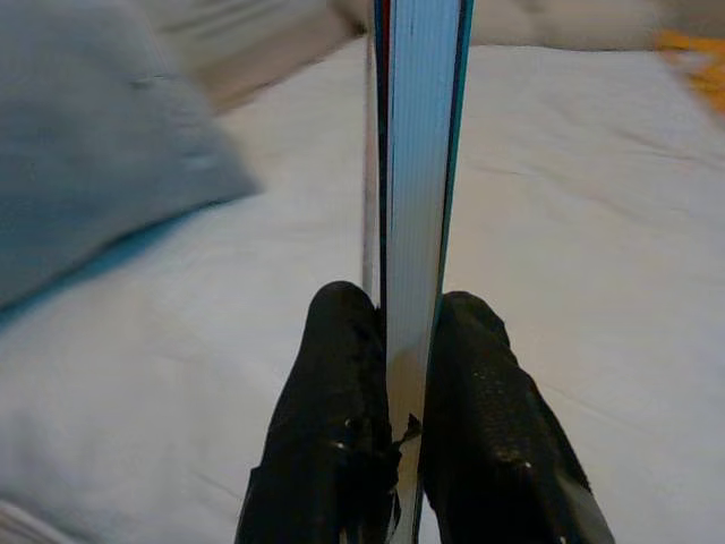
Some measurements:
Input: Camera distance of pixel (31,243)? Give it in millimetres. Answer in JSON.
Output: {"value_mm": 349}
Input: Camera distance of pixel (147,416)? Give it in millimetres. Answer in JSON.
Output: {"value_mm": 310}
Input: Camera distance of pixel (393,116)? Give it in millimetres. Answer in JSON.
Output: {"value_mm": 65}
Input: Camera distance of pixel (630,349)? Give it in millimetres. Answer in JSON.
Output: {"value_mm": 337}
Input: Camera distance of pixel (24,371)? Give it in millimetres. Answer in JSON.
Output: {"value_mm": 339}
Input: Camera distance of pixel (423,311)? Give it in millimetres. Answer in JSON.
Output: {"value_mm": 73}
